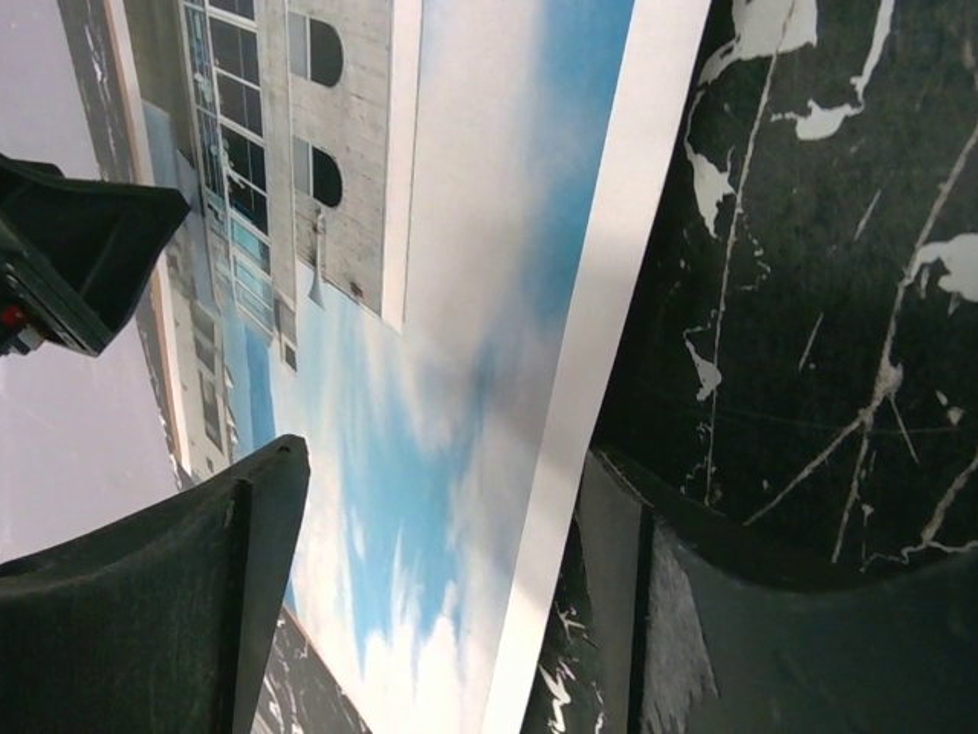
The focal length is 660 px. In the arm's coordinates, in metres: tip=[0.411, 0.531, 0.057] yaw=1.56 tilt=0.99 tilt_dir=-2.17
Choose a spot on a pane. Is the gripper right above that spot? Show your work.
Pane: at (292, 38)
Going straight down, the gripper lands at: (520, 419)
Offset right in the picture ≈ -0.093 m
Offset up in the picture ≈ 0.090 m
Picture right, in the arm's axes = (cos(yaw), sin(yaw)) = (cos(1.56), sin(1.56)) = (0.011, 1.000)
Picture up, in the arm's axes = (-sin(yaw), cos(yaw)) = (-1.000, 0.011)
Move = offset right × picture right + offset up × picture up = -0.093 × (0.011, 1.000) + 0.090 × (-1.000, 0.011) = (-0.091, -0.092) m
Target = tip + move = (0.411, 0.531) + (-0.091, -0.092) = (0.320, 0.439) m
Distance to move = √((-0.091)² + (-0.092)²) = 0.129 m
Lined up (within 0.02 m)? 0.129 ≥ 0.02, so no
